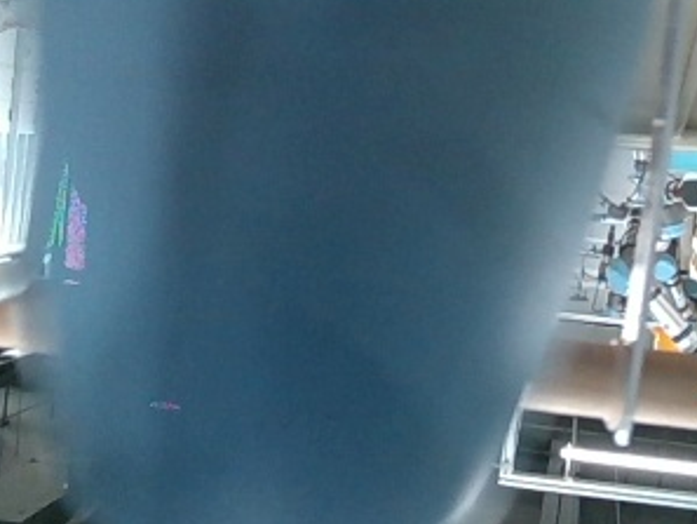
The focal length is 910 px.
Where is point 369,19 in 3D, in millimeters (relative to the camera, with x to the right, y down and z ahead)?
(2, -22, 84)

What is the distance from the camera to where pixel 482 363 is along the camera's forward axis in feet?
0.343

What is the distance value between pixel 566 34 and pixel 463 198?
0.065ft

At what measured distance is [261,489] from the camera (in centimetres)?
10.3

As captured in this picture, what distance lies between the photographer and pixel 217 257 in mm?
94

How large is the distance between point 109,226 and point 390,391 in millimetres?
34

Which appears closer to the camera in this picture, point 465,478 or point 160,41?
point 160,41

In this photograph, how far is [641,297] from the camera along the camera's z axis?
0.188m

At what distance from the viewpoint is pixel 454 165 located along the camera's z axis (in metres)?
0.091

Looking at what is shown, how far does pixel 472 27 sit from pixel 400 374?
38mm

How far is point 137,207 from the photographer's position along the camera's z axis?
95mm

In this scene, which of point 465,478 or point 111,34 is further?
point 465,478

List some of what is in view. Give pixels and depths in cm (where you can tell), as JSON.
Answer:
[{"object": "rack wire", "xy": [653, 200]}, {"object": "cup", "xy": [364, 106], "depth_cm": 8.7}]

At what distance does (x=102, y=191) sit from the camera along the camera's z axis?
0.316 ft

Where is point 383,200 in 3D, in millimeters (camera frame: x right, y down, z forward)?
(4, -6, 91)

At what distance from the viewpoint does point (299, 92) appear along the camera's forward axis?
0.285ft
